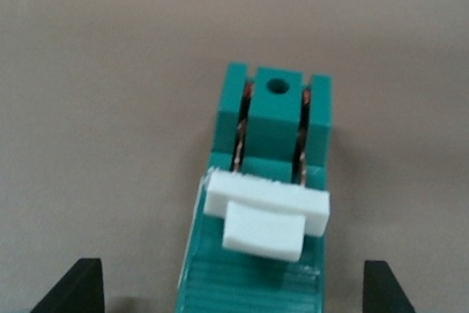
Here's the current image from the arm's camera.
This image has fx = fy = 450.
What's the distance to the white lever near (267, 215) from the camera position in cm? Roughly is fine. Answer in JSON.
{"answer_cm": 13}
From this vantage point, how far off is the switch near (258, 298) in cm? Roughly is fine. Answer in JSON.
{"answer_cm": 13}
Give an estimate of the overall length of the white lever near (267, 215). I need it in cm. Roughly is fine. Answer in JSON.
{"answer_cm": 4}
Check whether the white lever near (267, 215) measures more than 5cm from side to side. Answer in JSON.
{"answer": false}
